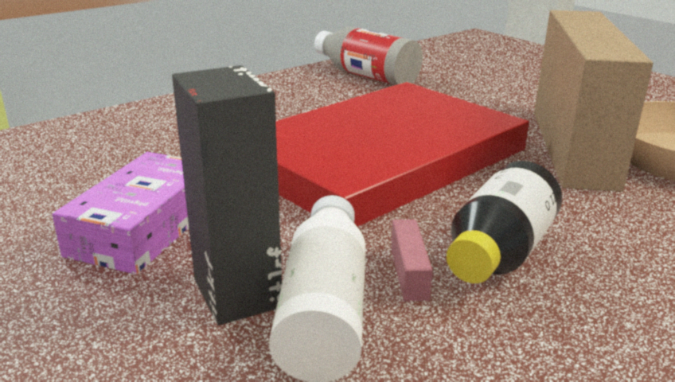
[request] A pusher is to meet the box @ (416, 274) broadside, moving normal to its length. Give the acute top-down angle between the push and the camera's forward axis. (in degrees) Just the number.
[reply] 87
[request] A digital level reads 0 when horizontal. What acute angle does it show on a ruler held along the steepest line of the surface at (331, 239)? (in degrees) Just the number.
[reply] 9
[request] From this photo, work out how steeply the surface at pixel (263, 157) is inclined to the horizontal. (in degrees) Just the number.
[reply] 90
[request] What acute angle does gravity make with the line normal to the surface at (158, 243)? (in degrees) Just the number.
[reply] 90
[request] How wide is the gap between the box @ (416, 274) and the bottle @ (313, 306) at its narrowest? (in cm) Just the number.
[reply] 2.2
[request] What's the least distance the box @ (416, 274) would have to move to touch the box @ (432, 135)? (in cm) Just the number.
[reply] 3.7
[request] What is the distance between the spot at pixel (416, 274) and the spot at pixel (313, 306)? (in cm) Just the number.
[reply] 9.5
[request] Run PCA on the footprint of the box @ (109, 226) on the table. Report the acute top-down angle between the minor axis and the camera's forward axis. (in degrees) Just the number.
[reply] 70
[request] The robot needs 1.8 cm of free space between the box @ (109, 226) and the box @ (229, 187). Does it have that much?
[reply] Yes
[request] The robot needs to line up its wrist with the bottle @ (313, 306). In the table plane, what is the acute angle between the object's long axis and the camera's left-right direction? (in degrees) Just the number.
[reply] 87
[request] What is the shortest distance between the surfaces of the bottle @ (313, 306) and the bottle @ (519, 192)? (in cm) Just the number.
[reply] 5.0
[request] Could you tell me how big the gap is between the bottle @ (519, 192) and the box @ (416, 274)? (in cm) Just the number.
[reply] 1.1
